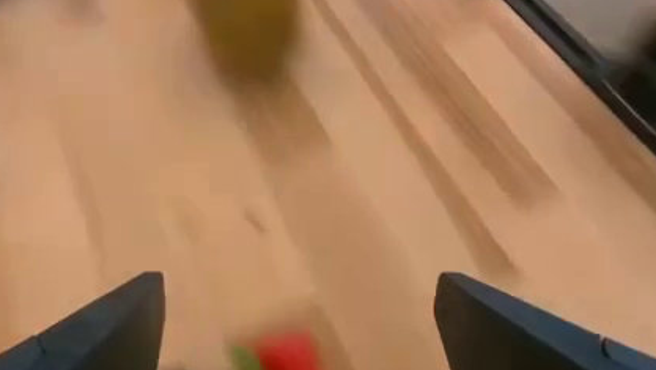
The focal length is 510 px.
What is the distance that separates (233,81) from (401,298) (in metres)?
0.156

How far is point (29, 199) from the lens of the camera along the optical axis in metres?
0.251

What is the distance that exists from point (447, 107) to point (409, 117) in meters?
0.022

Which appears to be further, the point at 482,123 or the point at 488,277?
the point at 482,123

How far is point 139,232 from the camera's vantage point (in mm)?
244

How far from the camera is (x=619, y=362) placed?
7.2cm

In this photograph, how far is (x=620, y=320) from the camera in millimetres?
233

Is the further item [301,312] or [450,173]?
[450,173]

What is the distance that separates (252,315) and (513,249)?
125 mm

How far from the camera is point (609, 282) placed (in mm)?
242

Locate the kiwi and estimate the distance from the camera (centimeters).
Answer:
(244, 11), 26.8 centimeters

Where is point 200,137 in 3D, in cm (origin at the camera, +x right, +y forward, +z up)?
(-7.1, 27.6, 2.6)

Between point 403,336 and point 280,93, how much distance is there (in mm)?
149

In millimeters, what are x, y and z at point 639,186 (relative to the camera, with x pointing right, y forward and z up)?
(151, 269, -1)

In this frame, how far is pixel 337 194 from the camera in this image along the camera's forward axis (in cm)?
26.0

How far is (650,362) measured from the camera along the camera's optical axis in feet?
0.239

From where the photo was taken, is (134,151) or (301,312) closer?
(301,312)

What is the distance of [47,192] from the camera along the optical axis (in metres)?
0.254
